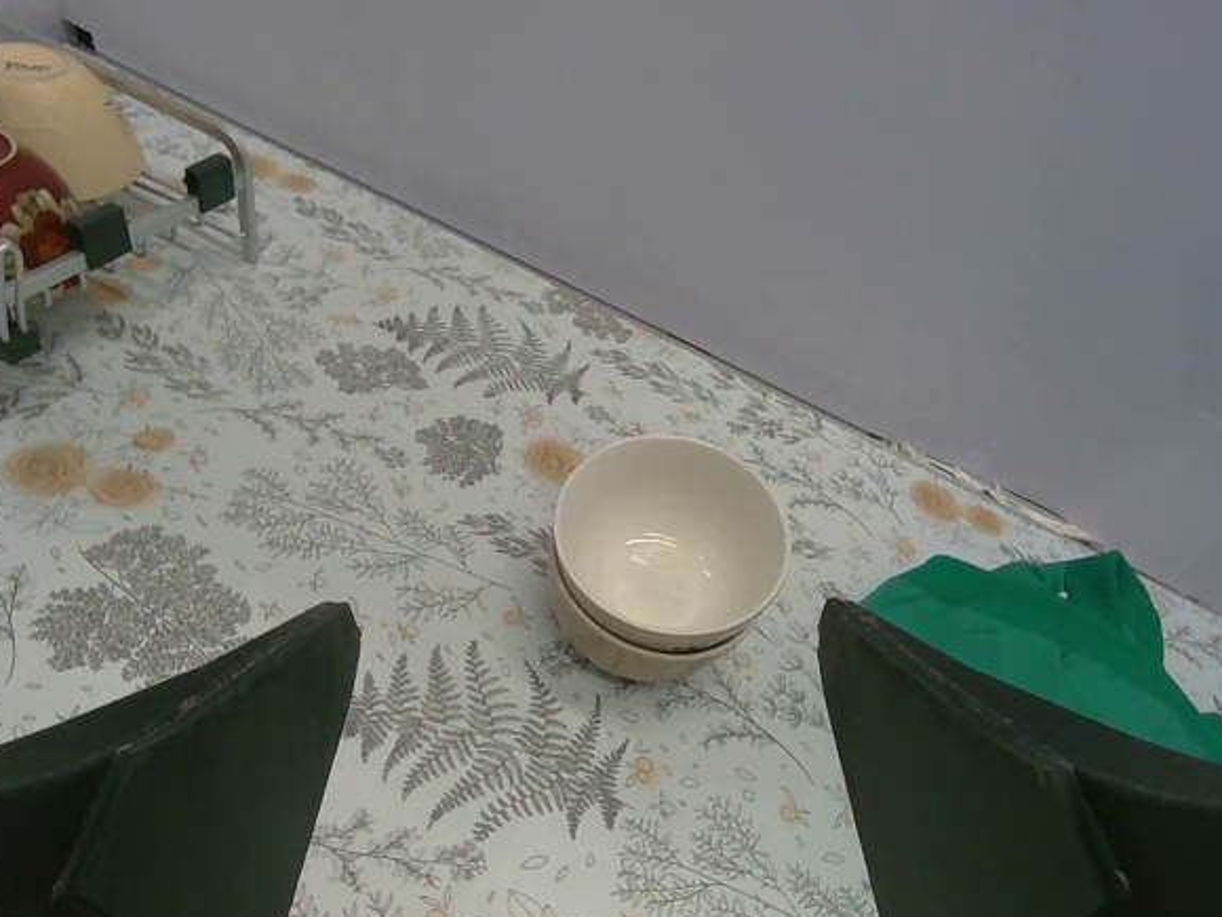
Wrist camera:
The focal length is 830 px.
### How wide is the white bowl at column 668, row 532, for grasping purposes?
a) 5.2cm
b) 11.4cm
b

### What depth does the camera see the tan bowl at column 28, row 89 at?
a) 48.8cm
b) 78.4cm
a

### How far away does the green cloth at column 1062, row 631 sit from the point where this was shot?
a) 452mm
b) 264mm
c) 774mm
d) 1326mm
a

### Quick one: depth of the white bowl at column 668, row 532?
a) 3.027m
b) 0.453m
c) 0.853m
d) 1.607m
b

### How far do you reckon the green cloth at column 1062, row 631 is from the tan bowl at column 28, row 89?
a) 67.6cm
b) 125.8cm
a

